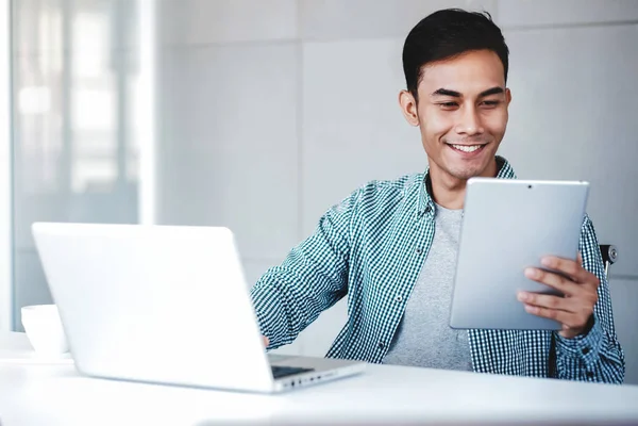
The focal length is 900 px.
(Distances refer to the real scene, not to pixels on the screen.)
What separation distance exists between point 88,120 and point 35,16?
0.51 meters

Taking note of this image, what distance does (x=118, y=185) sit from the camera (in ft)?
13.7

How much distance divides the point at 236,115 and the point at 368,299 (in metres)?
1.89

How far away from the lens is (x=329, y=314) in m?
3.92

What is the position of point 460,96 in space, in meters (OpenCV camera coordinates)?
(0.37, -0.30, 2.33)

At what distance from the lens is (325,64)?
12.6ft

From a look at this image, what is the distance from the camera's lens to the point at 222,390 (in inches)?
57.3

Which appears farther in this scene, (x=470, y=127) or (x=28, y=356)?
(x=470, y=127)

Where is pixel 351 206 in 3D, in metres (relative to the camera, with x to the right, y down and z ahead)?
(0.09, -0.02, 2.46)

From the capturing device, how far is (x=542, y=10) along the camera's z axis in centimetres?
344

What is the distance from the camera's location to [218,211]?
13.5 feet

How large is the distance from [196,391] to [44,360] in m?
0.47

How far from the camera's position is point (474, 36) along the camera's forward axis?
7.70 feet

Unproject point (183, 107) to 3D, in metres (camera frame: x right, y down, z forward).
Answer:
(-0.62, -0.49, 4.15)

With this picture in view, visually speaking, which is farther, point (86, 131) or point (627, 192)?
point (86, 131)

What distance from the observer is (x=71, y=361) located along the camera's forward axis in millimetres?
1774

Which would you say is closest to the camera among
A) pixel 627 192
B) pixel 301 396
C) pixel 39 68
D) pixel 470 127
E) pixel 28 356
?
pixel 301 396

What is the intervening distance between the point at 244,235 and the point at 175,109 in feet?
2.20

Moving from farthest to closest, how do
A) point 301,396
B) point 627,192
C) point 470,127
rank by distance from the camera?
1. point 627,192
2. point 470,127
3. point 301,396

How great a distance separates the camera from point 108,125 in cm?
415

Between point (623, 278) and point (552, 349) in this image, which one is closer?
point (552, 349)

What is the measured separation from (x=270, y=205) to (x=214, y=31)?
0.82m

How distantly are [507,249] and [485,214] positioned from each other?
74 mm
